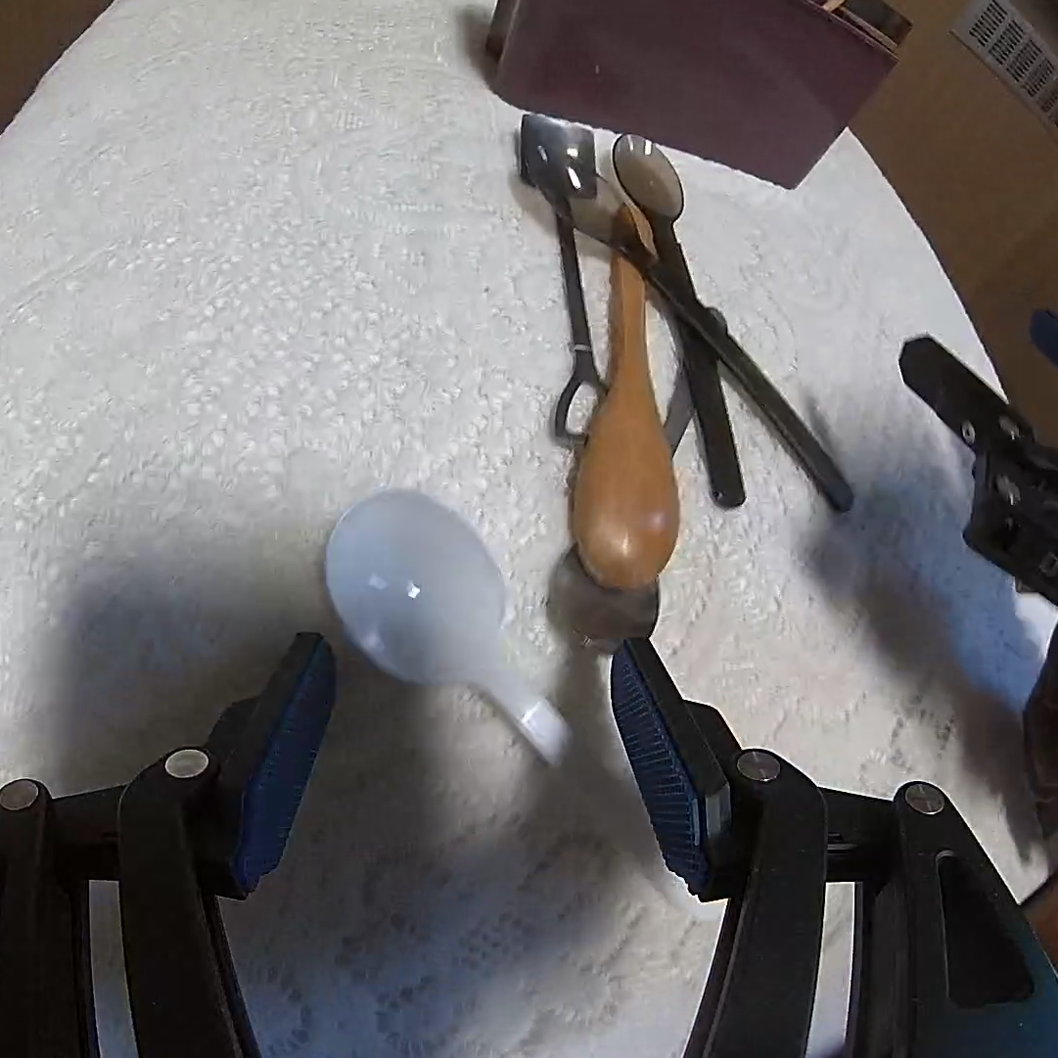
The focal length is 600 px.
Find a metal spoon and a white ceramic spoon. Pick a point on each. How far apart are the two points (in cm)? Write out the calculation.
Metal spoon: pixel (605, 609), depth ≈ 13.8 cm
White ceramic spoon: pixel (421, 599), depth ≈ 12.5 cm
Offset in the image plane ≈ 4.3 cm
Depth offset = 13.8 − 12.5 = 1.3 cm
Total distance = √(offset in the image plane² + depth offset²) = √(4.3² + 1.3²) = 4.5 cm
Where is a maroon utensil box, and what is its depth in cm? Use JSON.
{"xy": [693, 70], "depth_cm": 20.4}
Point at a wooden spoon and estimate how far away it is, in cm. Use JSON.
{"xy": [626, 472], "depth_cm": 14.7}
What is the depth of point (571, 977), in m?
0.101
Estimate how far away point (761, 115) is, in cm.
22.3
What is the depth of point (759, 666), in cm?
14.5
